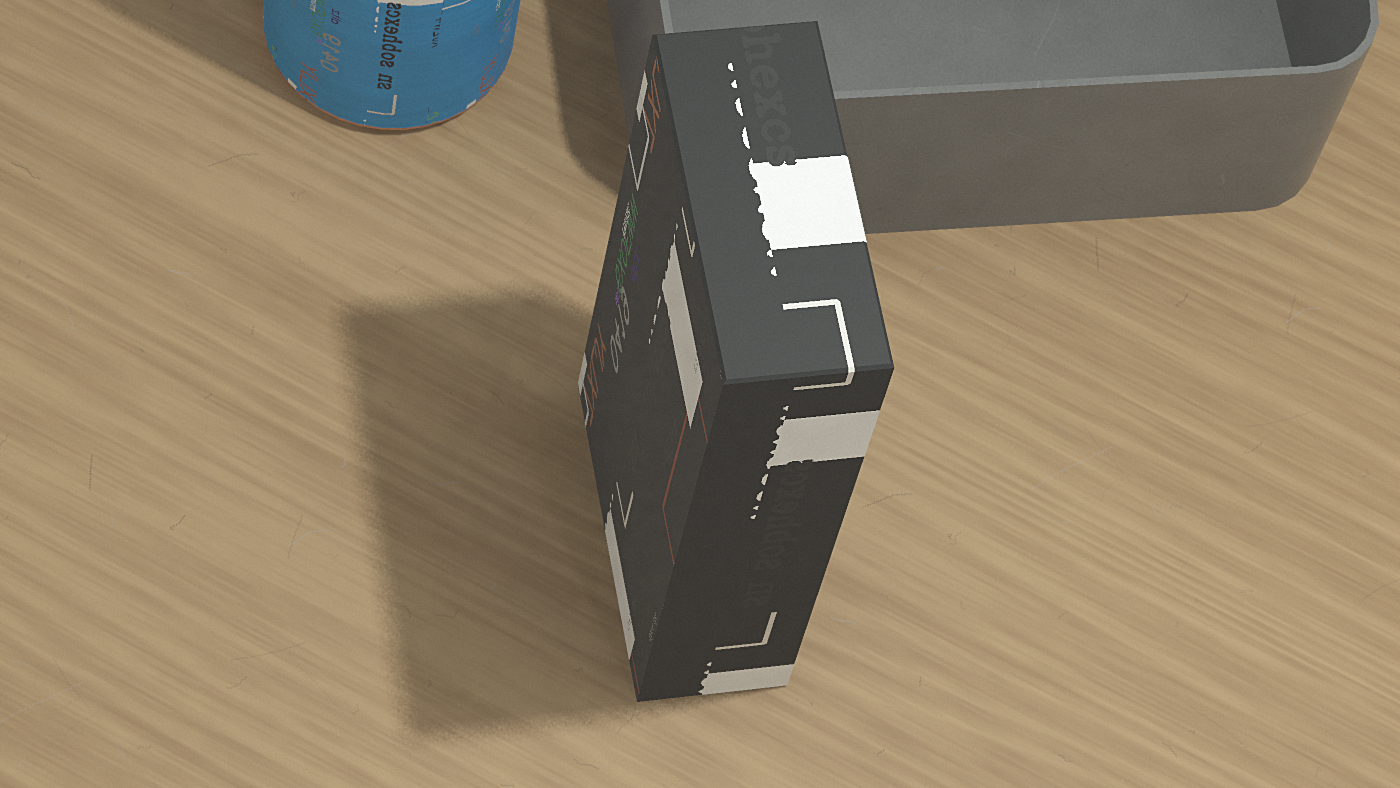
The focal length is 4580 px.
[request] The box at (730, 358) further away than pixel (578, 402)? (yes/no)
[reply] no
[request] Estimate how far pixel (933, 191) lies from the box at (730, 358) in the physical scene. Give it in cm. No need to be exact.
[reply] 21
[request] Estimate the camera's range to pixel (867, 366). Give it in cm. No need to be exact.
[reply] 99
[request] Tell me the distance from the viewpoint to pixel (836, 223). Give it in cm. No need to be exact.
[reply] 100
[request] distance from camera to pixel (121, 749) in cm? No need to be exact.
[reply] 110
